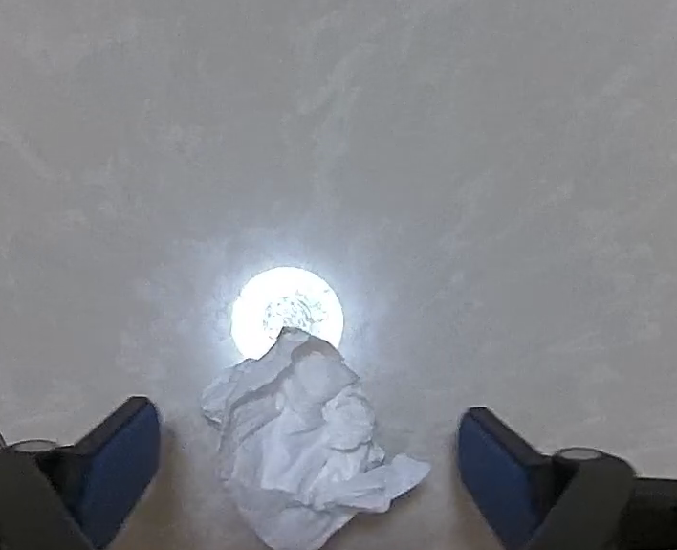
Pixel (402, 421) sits 6.8 inches from the camera.
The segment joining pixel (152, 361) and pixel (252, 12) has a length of 4.2 inches.
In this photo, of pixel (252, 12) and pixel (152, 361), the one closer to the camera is pixel (152, 361).
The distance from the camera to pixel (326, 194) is 7.4 inches.
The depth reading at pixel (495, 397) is 6.9 inches.
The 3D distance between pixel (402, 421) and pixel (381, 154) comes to 2.8 inches.
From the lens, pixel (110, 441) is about 4.4 inches away.
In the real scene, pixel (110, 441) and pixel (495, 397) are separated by 4.0 inches, point to point.
